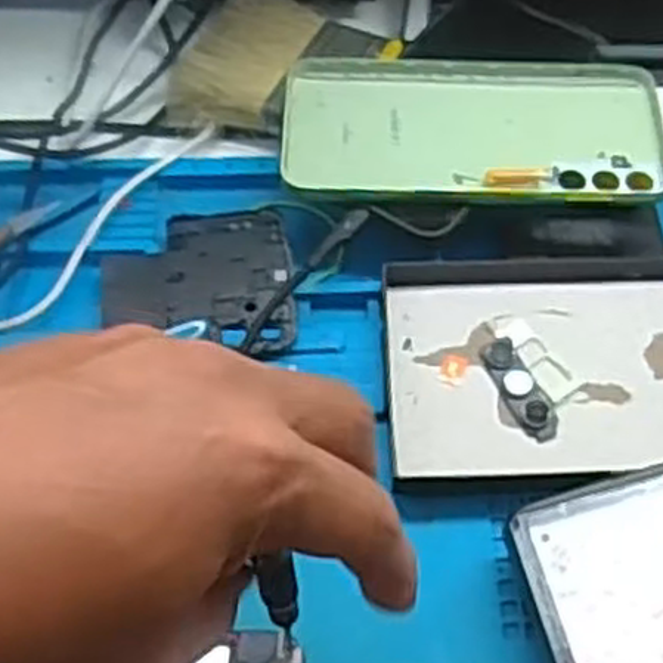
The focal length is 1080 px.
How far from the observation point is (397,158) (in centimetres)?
46.9

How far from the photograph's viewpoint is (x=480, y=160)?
0.467 m

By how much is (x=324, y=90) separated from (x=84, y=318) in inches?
5.70

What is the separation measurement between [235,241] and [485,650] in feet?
0.664

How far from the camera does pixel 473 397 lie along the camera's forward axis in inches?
16.96

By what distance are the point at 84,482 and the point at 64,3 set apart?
1.365 feet

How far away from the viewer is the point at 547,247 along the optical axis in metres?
0.477

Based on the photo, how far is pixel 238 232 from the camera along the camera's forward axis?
1.570 feet

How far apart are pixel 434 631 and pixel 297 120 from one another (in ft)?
0.740

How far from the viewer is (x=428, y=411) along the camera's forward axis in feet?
1.408

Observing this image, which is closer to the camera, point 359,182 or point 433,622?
point 433,622

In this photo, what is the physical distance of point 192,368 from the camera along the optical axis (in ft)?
0.809

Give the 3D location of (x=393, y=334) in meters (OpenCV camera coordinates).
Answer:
(0.026, 0.001, 0.446)

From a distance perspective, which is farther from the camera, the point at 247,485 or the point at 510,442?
the point at 510,442

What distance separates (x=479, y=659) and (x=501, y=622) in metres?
0.016

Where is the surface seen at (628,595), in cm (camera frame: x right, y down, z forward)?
(10.1, 9.0, 36.1)

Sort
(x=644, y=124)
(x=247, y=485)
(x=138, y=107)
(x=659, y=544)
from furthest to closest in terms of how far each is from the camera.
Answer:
(x=138, y=107) → (x=644, y=124) → (x=659, y=544) → (x=247, y=485)

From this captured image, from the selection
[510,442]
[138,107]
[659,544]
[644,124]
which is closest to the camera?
[659,544]

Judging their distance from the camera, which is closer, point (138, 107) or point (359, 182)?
point (359, 182)

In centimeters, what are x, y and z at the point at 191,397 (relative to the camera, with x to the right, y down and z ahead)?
(-3.0, 1.4, 23.9)

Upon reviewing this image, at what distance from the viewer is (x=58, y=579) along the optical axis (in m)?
0.217

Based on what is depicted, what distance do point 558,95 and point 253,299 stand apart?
6.53 inches

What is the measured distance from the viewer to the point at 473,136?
475 mm
